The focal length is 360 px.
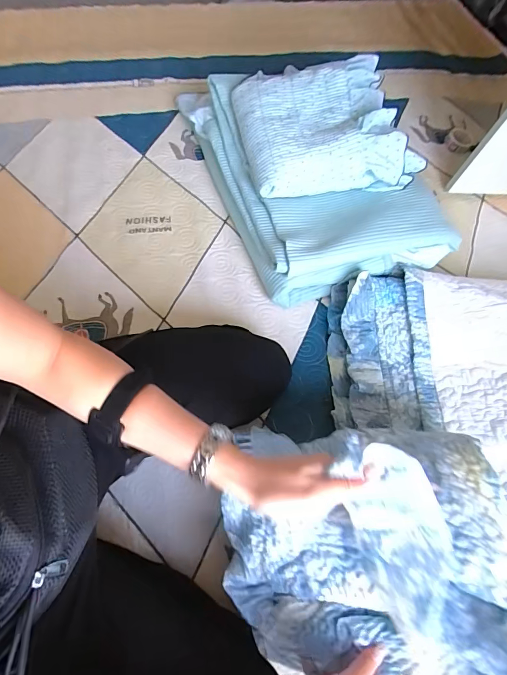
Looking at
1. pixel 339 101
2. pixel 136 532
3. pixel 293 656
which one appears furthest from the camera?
pixel 339 101

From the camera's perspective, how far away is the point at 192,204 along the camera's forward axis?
30.03 inches

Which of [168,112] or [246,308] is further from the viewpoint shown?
[168,112]

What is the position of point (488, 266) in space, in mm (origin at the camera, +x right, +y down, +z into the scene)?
(482, -150, 772)

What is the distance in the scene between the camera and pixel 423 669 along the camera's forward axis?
39.5cm

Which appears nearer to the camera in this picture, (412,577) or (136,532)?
(412,577)

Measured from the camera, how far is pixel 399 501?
30.1cm

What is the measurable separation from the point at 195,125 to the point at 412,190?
0.47m

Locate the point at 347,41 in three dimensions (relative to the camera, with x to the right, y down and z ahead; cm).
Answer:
(27.5, -87.8, 104.9)

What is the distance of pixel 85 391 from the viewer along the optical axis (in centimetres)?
31.7

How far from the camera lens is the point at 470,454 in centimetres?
46.0

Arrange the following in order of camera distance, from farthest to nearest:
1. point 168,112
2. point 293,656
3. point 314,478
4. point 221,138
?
point 168,112 → point 221,138 → point 293,656 → point 314,478

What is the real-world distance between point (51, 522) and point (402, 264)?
651 mm

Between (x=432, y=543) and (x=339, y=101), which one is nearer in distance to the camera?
(x=432, y=543)

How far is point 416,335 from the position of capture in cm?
62.6

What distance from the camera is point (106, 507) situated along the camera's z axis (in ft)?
1.77

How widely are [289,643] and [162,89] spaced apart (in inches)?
43.16

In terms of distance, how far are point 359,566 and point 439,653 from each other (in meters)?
0.10

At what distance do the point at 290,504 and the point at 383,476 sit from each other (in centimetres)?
7.7

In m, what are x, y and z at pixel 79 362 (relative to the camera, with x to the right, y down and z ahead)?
(-0.156, 0.022, 0.320)

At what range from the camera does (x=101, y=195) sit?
741 mm

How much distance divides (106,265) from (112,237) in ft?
0.22

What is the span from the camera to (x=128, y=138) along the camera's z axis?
32.49 inches
